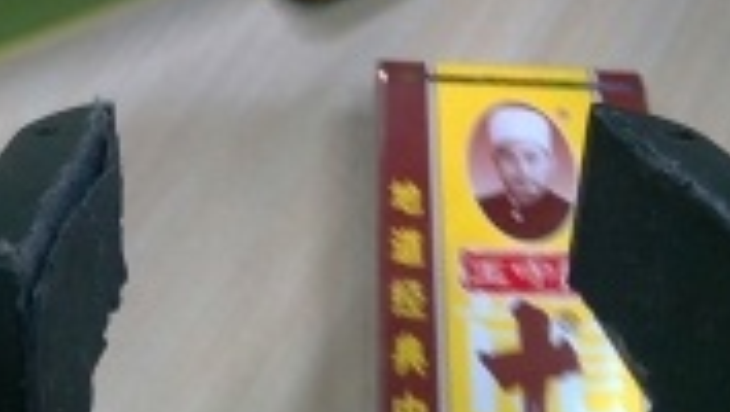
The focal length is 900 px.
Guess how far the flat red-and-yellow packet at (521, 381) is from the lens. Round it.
0.17m

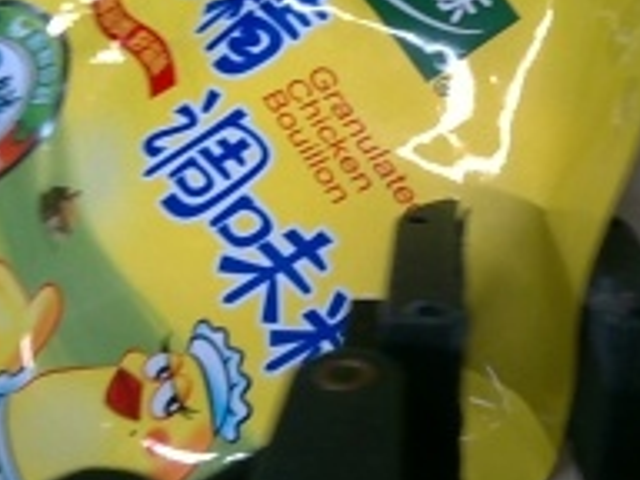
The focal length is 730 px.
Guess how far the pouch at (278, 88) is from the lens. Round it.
0.12m

